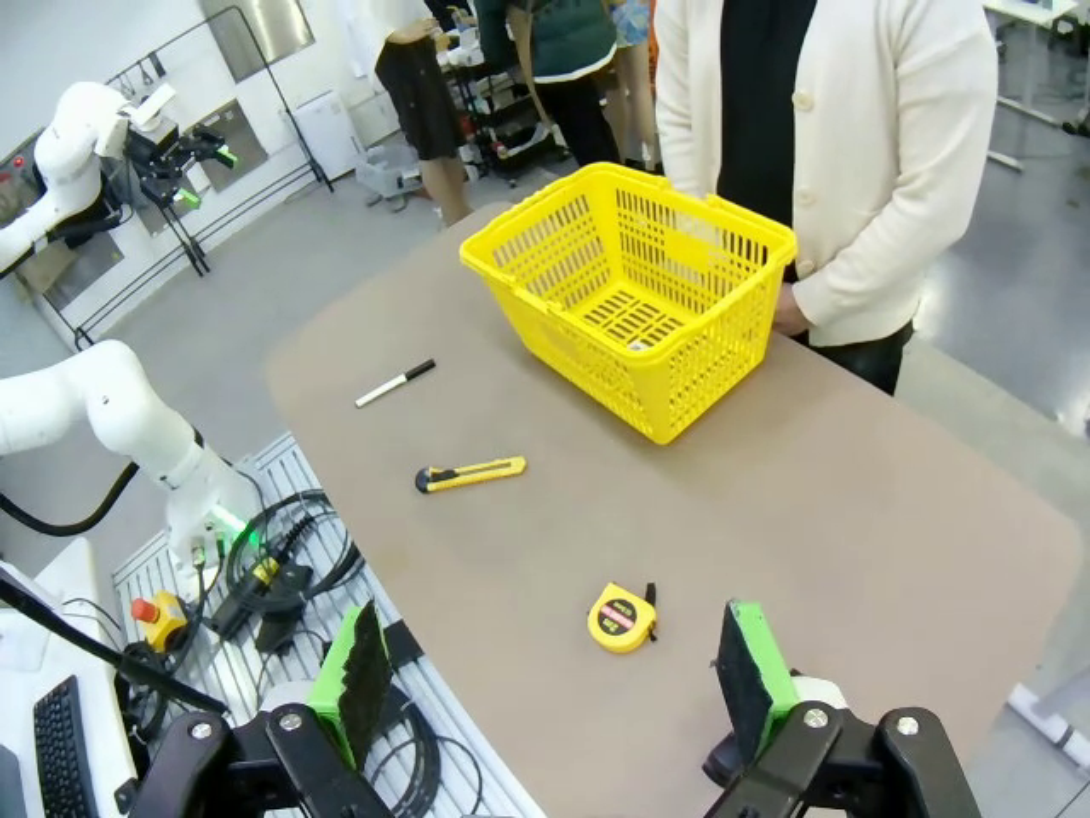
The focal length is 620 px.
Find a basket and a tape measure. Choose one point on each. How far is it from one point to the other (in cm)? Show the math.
Basket: pixel (637, 285), depth: about 89.9 cm
Tape measure: pixel (622, 617), depth: about 57.4 cm
Offset across the image: about 39.7 cm
Depth offset = 89.9 - 57.4 = 32.5 cm
Straight-line distance = sqrt(offset across the image^2 + depth offset^2) = sqrt(39.7^2 + 32.5^2) = 51.3 cm
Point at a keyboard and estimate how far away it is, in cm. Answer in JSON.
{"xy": [58, 725], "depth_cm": 71.7}
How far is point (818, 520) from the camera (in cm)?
60.2
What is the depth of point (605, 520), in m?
0.676
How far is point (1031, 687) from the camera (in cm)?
108.8
